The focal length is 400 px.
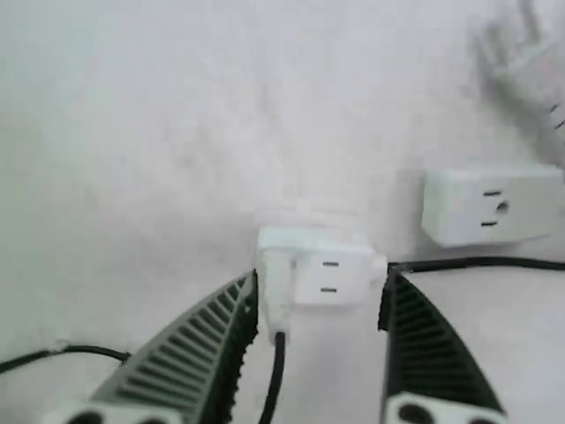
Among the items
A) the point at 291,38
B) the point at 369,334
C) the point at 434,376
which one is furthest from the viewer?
the point at 369,334

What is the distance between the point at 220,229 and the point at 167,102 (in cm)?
5.3

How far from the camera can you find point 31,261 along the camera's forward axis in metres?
0.177

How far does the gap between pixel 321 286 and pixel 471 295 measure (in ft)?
0.232

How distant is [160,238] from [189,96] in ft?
0.199

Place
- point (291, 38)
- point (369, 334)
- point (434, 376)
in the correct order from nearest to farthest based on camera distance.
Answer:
point (434, 376), point (291, 38), point (369, 334)

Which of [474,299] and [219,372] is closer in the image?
[219,372]

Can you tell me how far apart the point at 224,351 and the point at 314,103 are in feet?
0.292

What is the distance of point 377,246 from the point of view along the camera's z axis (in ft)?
0.544

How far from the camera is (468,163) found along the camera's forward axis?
0.497 feet

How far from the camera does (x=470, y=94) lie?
142mm

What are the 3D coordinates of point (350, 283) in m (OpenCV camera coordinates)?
(0.029, 0.029, 0.154)

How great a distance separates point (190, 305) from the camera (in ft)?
0.593

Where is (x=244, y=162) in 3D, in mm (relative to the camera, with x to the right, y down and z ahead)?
(-11, -17, 152)

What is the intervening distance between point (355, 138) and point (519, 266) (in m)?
0.091

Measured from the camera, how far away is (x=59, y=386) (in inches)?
7.88

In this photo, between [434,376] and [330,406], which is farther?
[330,406]

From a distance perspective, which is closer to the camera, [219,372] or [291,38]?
[219,372]

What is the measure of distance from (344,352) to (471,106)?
118 mm

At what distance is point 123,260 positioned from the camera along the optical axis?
17.4cm

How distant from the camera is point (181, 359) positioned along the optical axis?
92mm

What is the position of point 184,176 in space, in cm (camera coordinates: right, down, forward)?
(-3.5, -1.2, 15.6)

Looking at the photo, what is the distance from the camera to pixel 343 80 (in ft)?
0.460
